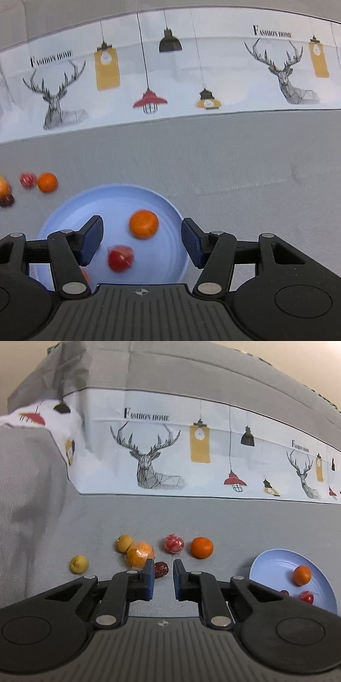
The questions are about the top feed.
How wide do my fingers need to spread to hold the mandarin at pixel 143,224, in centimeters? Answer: 3.9 centimeters
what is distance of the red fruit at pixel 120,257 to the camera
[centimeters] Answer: 25.3 centimeters
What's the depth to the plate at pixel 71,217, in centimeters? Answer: 32.3 centimeters
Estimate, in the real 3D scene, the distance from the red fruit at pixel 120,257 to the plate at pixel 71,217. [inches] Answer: 4.3 inches
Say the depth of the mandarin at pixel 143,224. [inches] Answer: 11.0 inches
